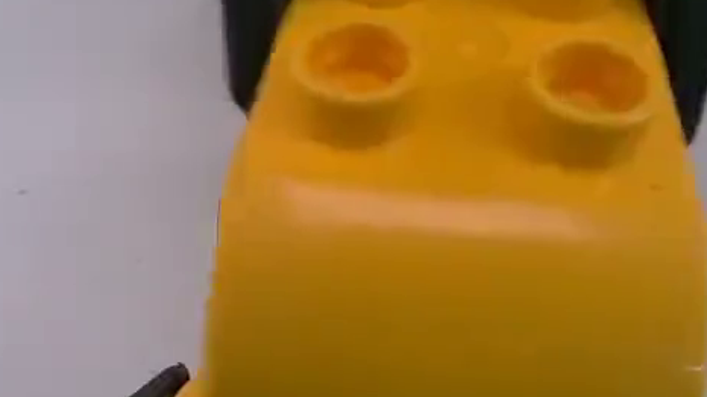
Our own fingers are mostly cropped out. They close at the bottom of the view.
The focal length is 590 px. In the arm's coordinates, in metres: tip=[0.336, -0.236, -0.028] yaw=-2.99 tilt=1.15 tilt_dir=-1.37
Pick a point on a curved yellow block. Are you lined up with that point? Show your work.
Curved yellow block: pixel (458, 343)
Where the gripper would land if lowered straight down: (383, 394)
Offset right in the picture ≈ 0.011 m
Offset up in the picture ≈ -0.018 m, after correcting for the viewing angle (in raw pixels, the point is above the landing spot)
Picture right, in the arm's axes = (cos(yaw), sin(yaw)) = (cos(-2.99), sin(-2.99)) = (-0.989, -0.151)
Picture up, in the arm's axes = (-sin(yaw), cos(yaw)) = (0.151, -0.989)
Move = offset right × picture right + offset up × picture up = 0.011 × (-0.989, -0.151) + (-0.018) × (0.151, -0.989) = (-0.014, 0.016) m
Target = tip + move = (0.336, -0.236) + (-0.014, 0.016) = (0.322, -0.220) m
Distance to move = √((-0.014)² + 0.016²) = 0.021 m
Lined up (within 0.02 m)? 0.021 ≥ 0.02, so no
